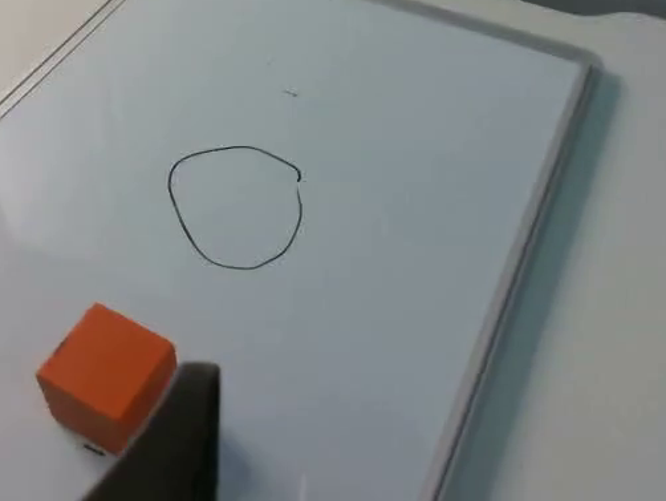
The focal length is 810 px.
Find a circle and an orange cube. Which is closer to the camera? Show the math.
Circle: pixel (234, 206), depth ≈ 52.9 cm
Orange cube: pixel (105, 370), depth ≈ 39.3 cm
Compare the depths: 39.3 < 52.9
Answer: orange cube
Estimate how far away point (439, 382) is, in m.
0.449
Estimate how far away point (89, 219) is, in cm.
52.6
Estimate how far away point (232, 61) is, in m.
0.627
